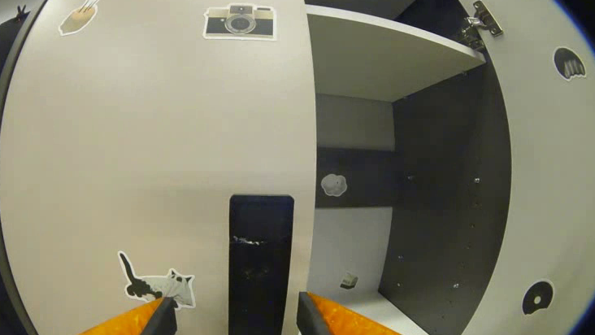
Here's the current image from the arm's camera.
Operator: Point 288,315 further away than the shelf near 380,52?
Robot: No
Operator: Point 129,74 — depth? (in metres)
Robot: 0.142
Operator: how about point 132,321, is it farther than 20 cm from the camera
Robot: No
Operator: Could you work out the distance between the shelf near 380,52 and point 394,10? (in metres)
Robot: 0.229
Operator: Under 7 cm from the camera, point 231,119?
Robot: No
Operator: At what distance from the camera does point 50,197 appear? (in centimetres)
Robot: 12.5
